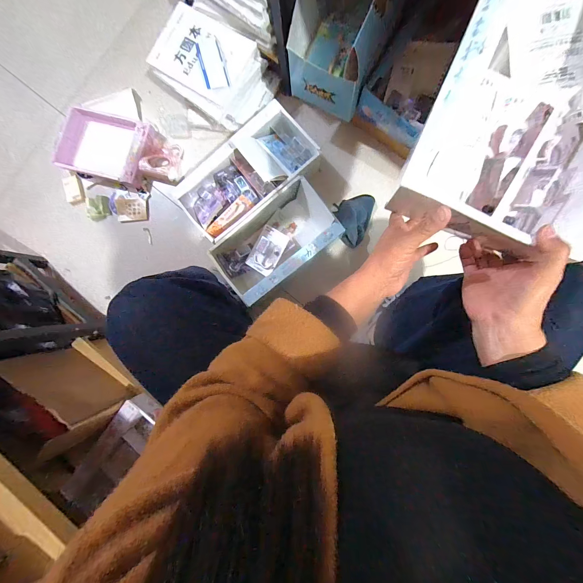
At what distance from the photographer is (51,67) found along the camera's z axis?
0.876m

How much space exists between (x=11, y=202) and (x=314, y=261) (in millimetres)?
984

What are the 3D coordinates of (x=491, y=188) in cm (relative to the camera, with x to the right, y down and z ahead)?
(25.8, -13.3, 34.5)

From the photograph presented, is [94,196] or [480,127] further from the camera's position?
[94,196]

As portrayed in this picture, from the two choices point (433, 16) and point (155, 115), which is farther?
point (155, 115)

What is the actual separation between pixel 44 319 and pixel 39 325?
0.062 ft

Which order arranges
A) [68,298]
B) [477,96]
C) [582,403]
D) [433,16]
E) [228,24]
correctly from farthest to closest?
[68,298] > [228,24] > [433,16] > [477,96] > [582,403]

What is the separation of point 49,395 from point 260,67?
1.015 meters

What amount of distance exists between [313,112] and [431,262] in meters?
0.567

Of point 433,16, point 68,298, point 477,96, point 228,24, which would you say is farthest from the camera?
point 68,298

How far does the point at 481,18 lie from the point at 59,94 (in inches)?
46.86

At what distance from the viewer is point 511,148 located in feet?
1.054

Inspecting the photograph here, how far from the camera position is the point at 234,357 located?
12.07 inches

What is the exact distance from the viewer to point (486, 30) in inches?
10.12

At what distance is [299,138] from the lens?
75.7 cm

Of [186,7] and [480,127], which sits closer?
[480,127]

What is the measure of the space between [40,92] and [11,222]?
44.8cm

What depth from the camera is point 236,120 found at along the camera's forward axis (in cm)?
77.7

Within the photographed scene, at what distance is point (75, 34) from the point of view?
0.883 metres

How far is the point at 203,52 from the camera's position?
71.1 cm

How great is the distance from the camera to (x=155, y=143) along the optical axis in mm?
831

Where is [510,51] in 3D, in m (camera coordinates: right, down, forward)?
(0.271, -0.296, 0.330)

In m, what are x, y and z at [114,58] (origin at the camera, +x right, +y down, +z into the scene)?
(-0.576, -0.757, 0.867)
